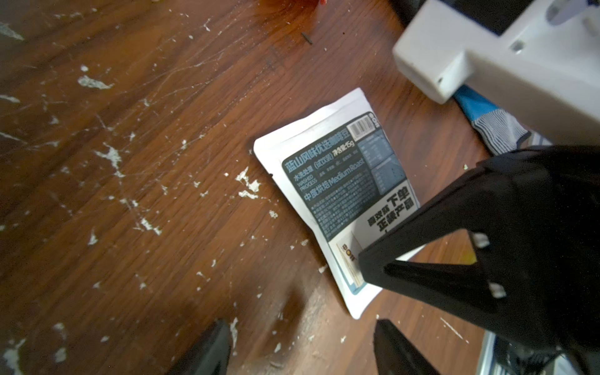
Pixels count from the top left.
The photo places point (x=405, y=314) at a depth of 15.3 cm.
Relative to the camera, point (x=93, y=317) sits at a depth of 9.1 cm.
Depth comparison of point (x=547, y=78) and point (x=352, y=336): the farther is point (x=352, y=336).
